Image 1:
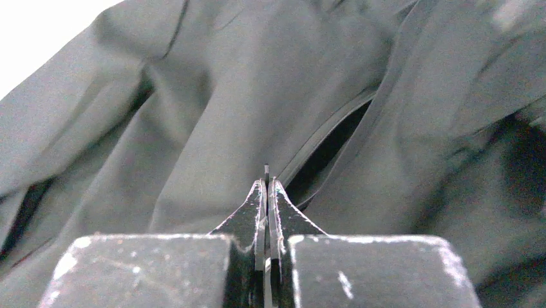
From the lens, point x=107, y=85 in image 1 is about 0.241 m away.
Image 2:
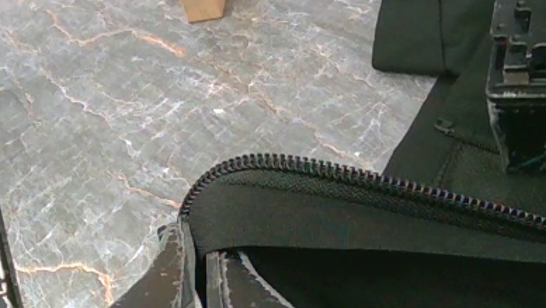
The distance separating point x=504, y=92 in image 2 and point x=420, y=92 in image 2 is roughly 0.134 m.
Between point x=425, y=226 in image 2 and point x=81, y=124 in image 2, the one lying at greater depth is point x=81, y=124 in image 2.
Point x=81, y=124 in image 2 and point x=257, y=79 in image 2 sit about 0.133 m from each other.
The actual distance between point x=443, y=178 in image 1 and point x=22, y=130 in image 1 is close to 0.356 m.
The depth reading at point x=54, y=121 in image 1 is 0.249 m.
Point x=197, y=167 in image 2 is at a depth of 0.382 m.
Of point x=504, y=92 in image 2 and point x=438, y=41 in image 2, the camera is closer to point x=504, y=92 in image 2.
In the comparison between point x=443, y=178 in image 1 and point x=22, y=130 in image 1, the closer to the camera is point x=443, y=178 in image 1.
